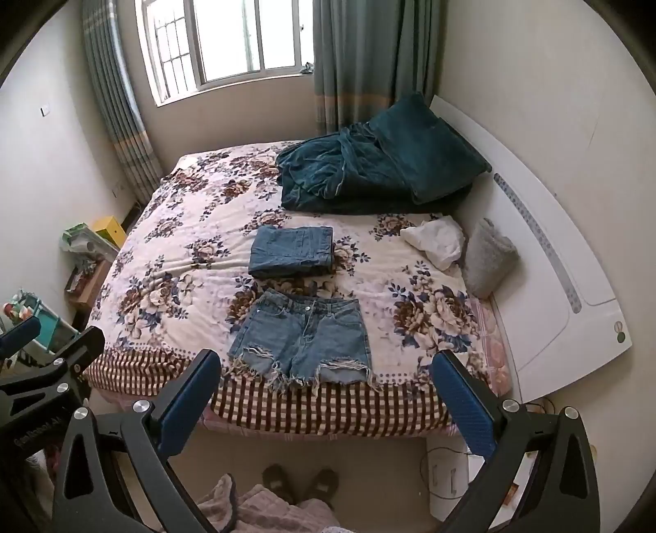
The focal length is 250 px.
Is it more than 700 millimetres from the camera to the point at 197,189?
Yes
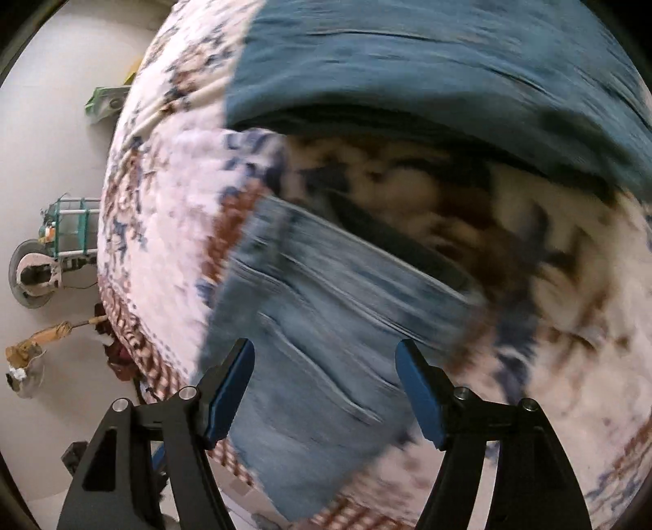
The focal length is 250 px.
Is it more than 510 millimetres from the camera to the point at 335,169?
No
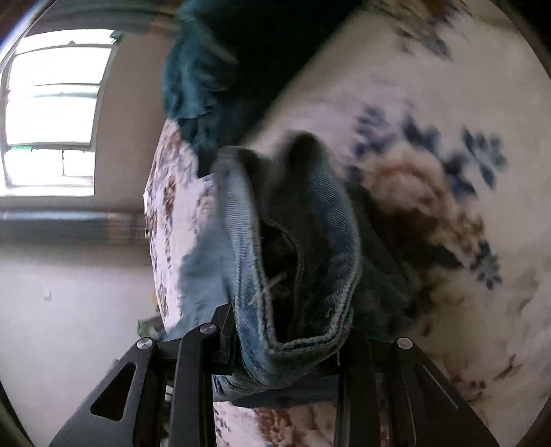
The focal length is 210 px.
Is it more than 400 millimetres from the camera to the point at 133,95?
Yes
